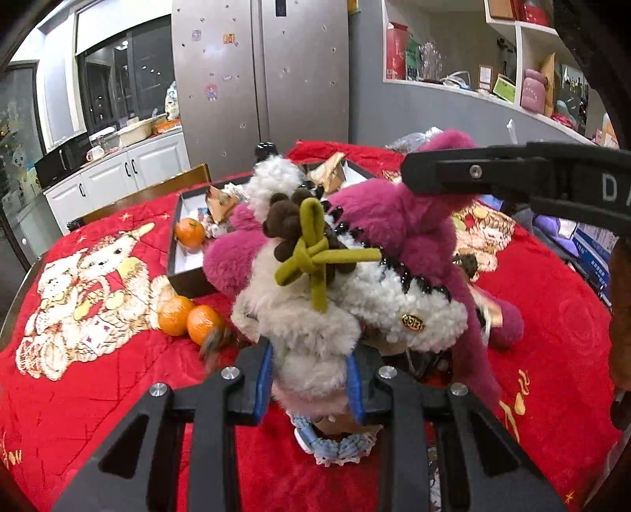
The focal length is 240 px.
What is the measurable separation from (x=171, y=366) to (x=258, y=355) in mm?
147

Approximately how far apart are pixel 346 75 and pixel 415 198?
1.36 m

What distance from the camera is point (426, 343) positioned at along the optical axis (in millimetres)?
96

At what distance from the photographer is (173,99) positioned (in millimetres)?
1180

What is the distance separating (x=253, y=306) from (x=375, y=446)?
0.428ft

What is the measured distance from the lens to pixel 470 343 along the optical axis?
0.415ft

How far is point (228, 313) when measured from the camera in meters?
0.22

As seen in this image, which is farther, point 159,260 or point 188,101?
point 188,101

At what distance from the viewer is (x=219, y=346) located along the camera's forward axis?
7.36 inches

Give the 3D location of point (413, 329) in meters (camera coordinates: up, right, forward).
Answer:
(-0.028, 0.045, 0.095)

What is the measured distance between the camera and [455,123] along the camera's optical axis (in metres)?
0.65

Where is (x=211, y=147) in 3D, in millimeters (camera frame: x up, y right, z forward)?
(599, -501, 1070)

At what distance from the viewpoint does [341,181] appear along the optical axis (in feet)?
0.93

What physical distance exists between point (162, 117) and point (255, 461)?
1982 mm

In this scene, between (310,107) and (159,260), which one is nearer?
(159,260)

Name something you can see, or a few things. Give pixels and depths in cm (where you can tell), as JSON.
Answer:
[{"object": "red bear-print cloth", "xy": [79, 378]}, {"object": "fluffy white plush toy", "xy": [316, 315], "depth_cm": 9.2}, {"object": "magenta bear", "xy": [398, 225], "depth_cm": 10.9}, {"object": "blue-frilled trinket", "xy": [335, 443], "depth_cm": 12.3}]

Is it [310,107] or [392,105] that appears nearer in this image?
[392,105]

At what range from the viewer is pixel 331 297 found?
96 mm
